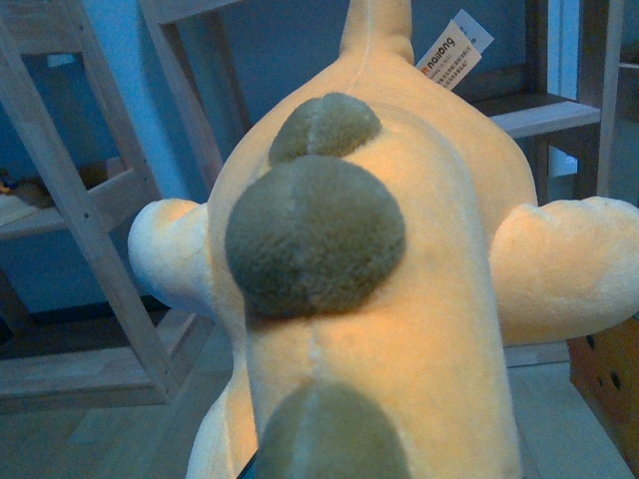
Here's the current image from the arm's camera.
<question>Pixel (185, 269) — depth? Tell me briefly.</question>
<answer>13.5 centimetres.</answer>
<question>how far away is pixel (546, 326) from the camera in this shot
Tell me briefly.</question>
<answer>I'd say 11.4 centimetres.</answer>
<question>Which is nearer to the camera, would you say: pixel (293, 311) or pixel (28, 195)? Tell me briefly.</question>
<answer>It's pixel (293, 311).</answer>
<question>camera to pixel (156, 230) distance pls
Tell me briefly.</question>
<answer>Roughly 15.2 centimetres from the viewpoint.</answer>
